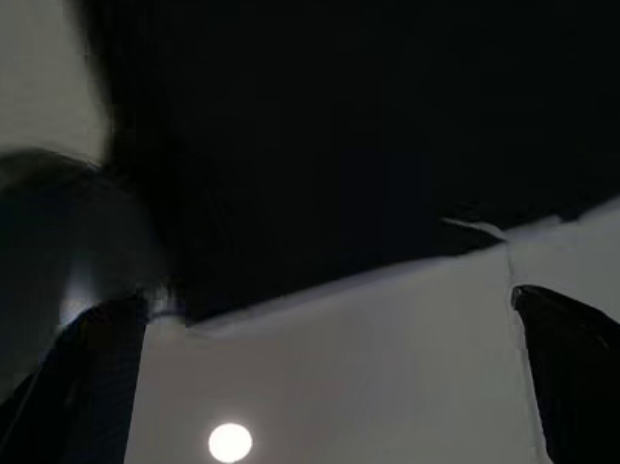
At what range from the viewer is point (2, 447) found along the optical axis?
7.1 centimetres

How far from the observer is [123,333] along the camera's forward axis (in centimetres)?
9.8

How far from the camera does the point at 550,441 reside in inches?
4.10

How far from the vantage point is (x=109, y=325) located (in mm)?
96
